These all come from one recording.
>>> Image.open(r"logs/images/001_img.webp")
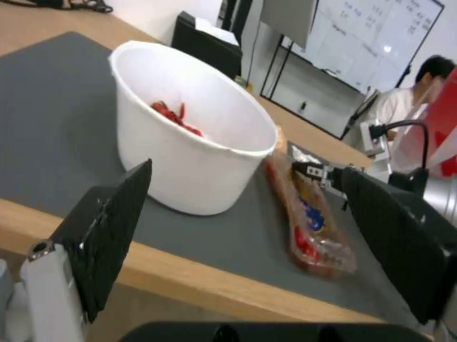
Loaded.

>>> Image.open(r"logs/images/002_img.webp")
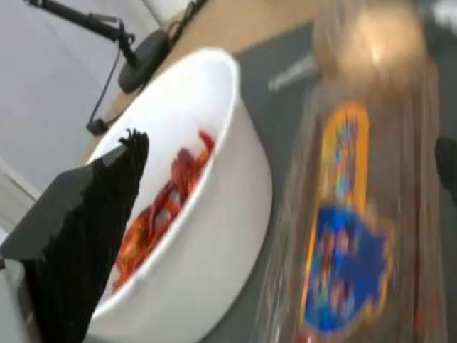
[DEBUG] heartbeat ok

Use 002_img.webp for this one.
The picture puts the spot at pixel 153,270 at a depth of 9 in.
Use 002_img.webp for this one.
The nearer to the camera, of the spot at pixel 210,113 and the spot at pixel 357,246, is the spot at pixel 357,246.
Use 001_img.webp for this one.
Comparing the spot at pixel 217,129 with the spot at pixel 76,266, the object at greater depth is the spot at pixel 217,129.
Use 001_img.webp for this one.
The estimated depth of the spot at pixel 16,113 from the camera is 11 in.
